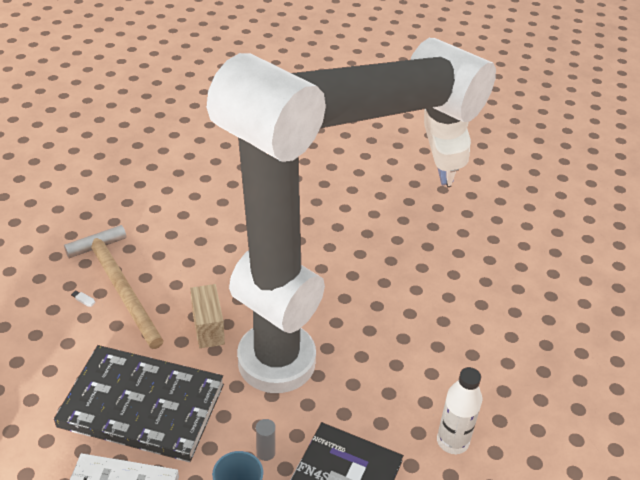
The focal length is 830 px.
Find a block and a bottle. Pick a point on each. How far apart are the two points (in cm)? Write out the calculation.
Block: at (207, 316), depth: about 134.2 cm
Bottle: at (460, 412), depth: about 117.0 cm
Difference across the image: about 40.1 cm
Depth difference = 134.2 - 117.0 = 17.2 cm
Distance = sqrt(difference across the image^2 + depth difference^2) = sqrt(40.1^2 + 17.2^2) = 43.6 cm
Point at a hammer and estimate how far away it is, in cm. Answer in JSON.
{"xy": [117, 278], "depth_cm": 144.2}
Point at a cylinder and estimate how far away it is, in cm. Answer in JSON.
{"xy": [265, 439], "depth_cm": 118.2}
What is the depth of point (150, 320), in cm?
138.1
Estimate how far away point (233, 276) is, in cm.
121.1
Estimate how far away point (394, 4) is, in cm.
226.5
